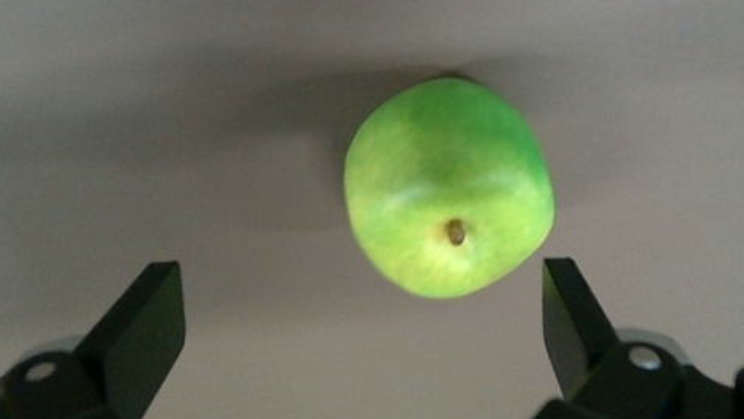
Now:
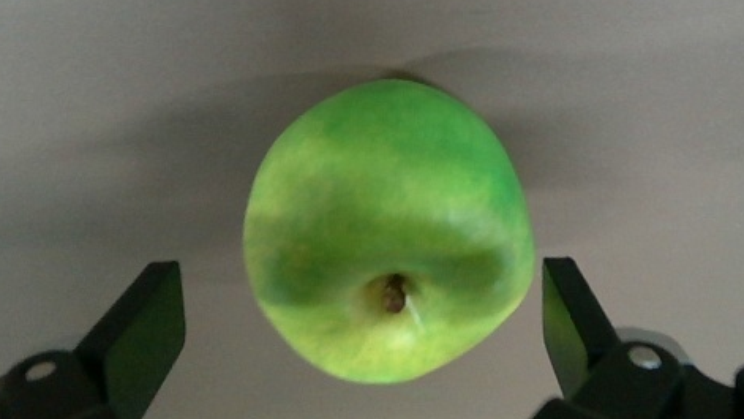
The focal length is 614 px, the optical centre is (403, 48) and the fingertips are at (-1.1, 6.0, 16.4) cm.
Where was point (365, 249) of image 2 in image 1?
[441, 199]
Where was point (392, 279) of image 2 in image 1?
[456, 221]
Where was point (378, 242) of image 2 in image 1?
[450, 195]
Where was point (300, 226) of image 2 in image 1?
[396, 182]
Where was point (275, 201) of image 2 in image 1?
[376, 164]
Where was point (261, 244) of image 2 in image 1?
[364, 195]
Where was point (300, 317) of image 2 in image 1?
[390, 247]
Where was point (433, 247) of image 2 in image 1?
[488, 199]
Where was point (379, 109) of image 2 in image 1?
[448, 102]
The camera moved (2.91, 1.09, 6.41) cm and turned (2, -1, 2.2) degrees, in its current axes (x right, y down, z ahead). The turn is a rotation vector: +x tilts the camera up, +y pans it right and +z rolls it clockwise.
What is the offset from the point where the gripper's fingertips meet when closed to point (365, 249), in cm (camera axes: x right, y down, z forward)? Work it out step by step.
Match in image 1: (441, 199)
Lens distortion: small
Without the rotation = (441, 199) rotated by (-2, 1, -2.2) degrees = (458, 220)
Disparity in x = 458 - 365 = 93 px
Pixels from centre = 458 - 403 = 55 px
Depth = (focal length × move right - pixels from centre × move ahead) / disparity = (614 × 2.91 - 55 × 6.41) / 93 = (1786.74 - 352.55) / 93 = 1434.19 / 93 = 15.4 cm
Right of the camera = (x - centre x) × depth / focal length = (365 - 403) × 15.4 / 614 = -1.0 cm
Down from the camera = (y - centre y) × depth / focal length = (249 - 48) × 15.4 / 614 = 5.0 cm
Offset = (right, down, depth) - fingertips = (-1.0, 5.0, 15.4) - (-1.1, 6.0, 16.4) = (0.1, -1.0, -1.0) cm
If I closed now, would that point be between the fingertips? yes
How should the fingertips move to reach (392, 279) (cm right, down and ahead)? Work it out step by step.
Match in image 1: (456, 221)
Lens distortion: small
Without the rotation = (456, 221) rotated by (-2, 1, -2.2) degrees = (475, 242)
Disparity in x = 475 - 392 = 83 px
Pixels from centre = 475 - 403 = 72 px
Depth = (focal length × move right - pixels from centre × move ahead) / disparity = (614 × 2.91 - 72 × 6.41) / 83 = (1786.74 - 461.52) / 83 = 1325.22 / 83 = 16.0 cm
Right of the camera = (x - centre x) × depth / focal length = (392 - 403) × 16.0 / 614 = -0.3 cm
Down from the camera = (y - centre y) × depth / focal length = (279 - 48) × 16.0 / 614 = 6.0 cm
Offset = (right, down, depth) - fingertips = (-0.3, 6.0, 16.0) - (-1.1, 6.0, 16.4) = (0.8, 0.0, -0.4) cm
If I closed now, would that point be between the fingertips? yes
